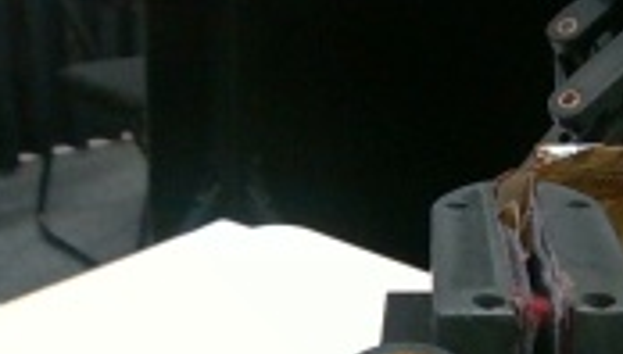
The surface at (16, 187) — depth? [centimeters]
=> approximately 242.1 cm
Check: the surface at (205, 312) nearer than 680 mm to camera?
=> yes
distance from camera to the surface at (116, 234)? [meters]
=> approximately 2.149 m
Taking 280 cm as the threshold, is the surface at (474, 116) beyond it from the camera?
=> no
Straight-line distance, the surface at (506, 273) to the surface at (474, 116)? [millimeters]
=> approximately 1083 mm
